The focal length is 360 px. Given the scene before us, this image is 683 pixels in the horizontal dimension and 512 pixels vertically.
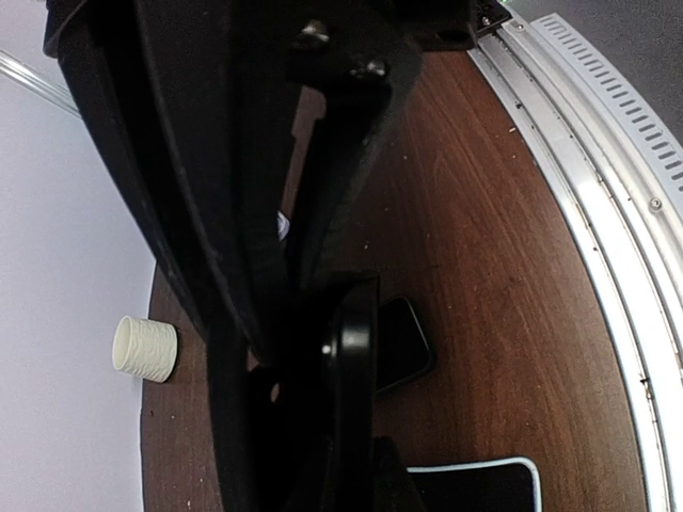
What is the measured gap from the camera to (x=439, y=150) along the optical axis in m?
0.352

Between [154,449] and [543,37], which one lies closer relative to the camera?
[543,37]

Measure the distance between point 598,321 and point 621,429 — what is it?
0.260ft

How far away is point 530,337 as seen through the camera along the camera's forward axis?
0.792ft

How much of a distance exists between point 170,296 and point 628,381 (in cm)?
66.6

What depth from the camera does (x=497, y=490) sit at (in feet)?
0.675

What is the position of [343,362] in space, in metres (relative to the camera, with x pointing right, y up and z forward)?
(-0.002, -0.018, 0.067)

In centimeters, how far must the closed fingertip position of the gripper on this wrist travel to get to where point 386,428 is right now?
21.0

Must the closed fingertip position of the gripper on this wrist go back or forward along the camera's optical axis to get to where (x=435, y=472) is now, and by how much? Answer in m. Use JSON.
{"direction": "forward", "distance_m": 0.143}

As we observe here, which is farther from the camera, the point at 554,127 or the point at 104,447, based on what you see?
the point at 104,447

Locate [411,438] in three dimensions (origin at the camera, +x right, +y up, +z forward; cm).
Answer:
(4.9, -13.9, 26.8)

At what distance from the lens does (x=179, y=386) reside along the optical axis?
492mm

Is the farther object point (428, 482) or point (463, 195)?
point (463, 195)

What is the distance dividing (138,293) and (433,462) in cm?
67.3

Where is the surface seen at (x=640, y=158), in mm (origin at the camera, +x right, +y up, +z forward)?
(240, 91, 221)

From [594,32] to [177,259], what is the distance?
44.9 centimetres

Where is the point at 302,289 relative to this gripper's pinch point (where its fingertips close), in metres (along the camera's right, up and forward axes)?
(-0.012, 0.048, -0.016)

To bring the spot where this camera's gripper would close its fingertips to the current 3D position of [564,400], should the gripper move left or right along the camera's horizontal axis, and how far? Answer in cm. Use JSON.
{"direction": "right", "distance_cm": 14.9}

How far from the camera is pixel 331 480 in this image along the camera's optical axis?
6.8 cm

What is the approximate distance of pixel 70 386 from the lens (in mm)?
481

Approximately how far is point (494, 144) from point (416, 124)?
105mm

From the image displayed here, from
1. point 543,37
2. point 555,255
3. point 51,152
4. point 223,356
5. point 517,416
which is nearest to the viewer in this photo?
point 223,356

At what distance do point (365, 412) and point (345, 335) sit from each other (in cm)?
1.6

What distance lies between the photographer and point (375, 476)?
0.070 meters

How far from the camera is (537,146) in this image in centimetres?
28.6

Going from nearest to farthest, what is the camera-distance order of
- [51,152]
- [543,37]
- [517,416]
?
[517,416], [543,37], [51,152]

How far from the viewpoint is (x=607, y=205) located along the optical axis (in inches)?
9.16
